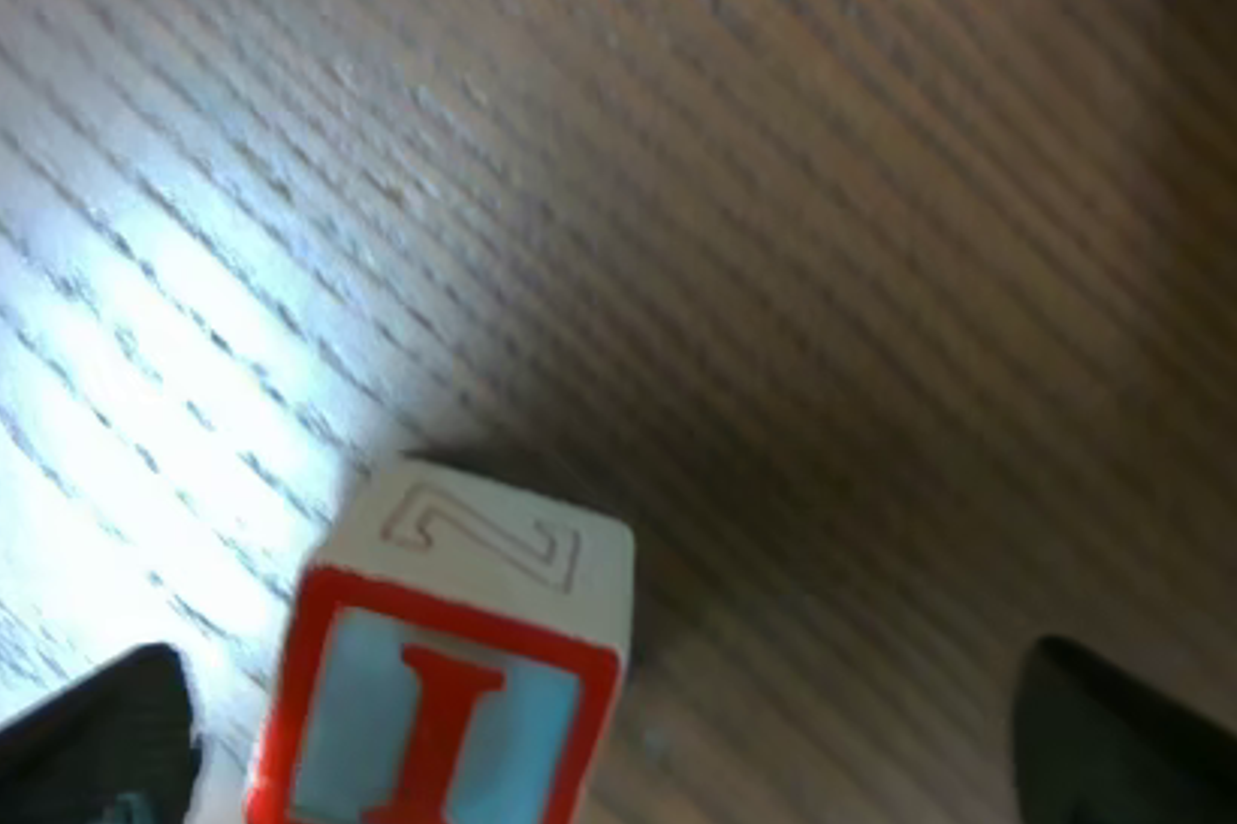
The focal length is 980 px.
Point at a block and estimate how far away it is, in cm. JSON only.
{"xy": [460, 620], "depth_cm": 8.7}
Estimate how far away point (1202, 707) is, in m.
0.115
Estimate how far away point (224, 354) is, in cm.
11.4
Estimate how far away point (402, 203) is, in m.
0.109
